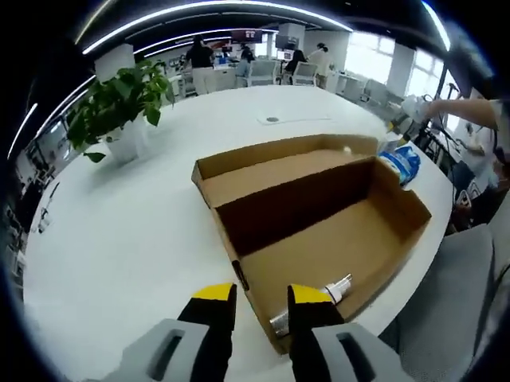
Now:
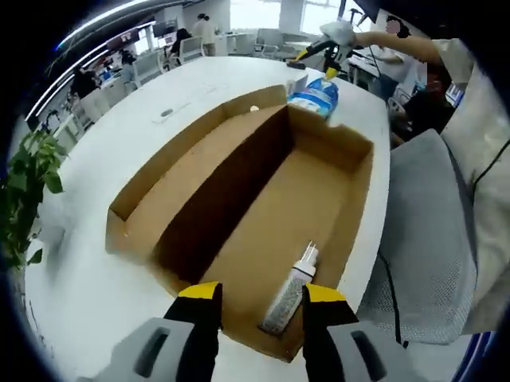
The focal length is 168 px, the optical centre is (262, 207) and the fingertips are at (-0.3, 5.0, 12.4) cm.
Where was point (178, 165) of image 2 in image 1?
[268, 162]
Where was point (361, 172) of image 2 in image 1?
[412, 237]
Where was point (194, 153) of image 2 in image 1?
[285, 160]
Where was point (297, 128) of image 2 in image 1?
[375, 181]
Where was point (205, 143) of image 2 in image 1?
[299, 158]
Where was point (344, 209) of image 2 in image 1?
[386, 264]
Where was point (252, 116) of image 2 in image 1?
[343, 154]
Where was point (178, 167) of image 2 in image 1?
[268, 164]
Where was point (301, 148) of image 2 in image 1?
[371, 200]
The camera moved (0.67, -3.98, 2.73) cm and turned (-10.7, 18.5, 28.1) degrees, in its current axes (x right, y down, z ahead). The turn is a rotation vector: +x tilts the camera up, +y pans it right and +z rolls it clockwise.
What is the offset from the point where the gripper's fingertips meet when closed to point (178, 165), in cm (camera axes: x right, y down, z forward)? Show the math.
In image 1: (268, 162)
Lens distortion: too large to triangulate
Depth by eye ≈ 24.2 cm
Right of the camera ≈ -13.7 cm
Down from the camera ≈ -6.7 cm
Offset = (right, down, depth) - fingertips = (-13.7, -6.7, 24.2) - (-0.3, 5.0, 12.4) = (-13.4, -11.7, 11.8) cm
Between the fingers? no
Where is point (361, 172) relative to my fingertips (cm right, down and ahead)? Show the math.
In image 1: (412, 237)
Lens distortion: too large to triangulate
Depth by eye ≈ 22.2 cm
Right of the camera ≈ 15.2 cm
Down from the camera ≈ -5.4 cm
Offset = (right, down, depth) - fingertips = (15.2, -5.4, 22.2) - (-0.3, 5.0, 12.4) = (15.5, -10.4, 9.8) cm
Between the fingers? no
